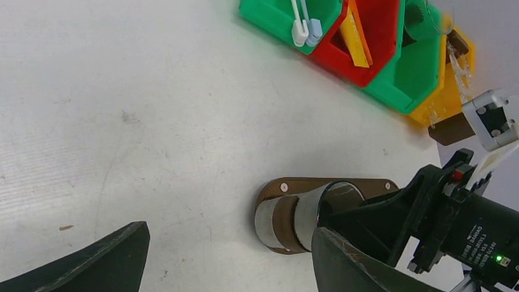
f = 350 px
forward distance from the gripper tips along the approach axis to the green cup bin at [261, 9] (cm) = 37
lateral correction for the green cup bin at [261, 9] = right
